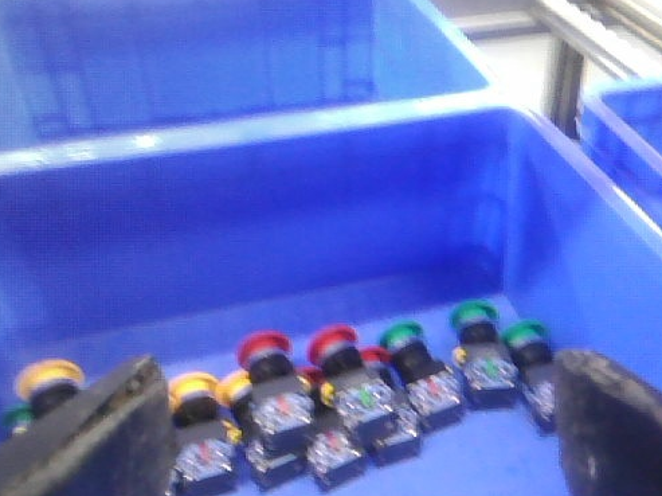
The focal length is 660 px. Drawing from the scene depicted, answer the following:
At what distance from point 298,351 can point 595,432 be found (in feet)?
1.42

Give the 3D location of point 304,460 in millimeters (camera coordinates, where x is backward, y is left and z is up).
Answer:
(-428, 17, -137)

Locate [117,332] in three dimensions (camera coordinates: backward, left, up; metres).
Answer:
(-0.530, 0.168, -0.067)

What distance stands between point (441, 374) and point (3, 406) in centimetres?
30.6

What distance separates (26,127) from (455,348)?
49.5cm

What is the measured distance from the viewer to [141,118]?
0.77m

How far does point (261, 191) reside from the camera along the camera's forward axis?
483mm

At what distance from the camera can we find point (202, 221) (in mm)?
486

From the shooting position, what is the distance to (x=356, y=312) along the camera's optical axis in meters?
0.55

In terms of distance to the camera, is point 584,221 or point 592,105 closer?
point 584,221

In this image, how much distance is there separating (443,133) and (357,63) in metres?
0.32

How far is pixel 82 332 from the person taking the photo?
0.52 m

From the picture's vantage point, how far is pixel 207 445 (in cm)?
42.5

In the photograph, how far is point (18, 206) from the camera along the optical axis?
442 millimetres

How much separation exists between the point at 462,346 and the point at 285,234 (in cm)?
16.0

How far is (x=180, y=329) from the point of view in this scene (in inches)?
20.94

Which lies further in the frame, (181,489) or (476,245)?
(476,245)

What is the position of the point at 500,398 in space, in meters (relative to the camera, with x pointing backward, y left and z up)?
(-0.465, -0.120, -0.107)

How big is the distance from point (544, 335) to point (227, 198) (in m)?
0.26

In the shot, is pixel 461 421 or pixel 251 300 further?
pixel 251 300

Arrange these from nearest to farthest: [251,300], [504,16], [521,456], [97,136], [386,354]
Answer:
1. [521,456]
2. [386,354]
3. [251,300]
4. [97,136]
5. [504,16]

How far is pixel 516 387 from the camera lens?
0.46m

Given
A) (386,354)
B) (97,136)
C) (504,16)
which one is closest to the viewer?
(386,354)
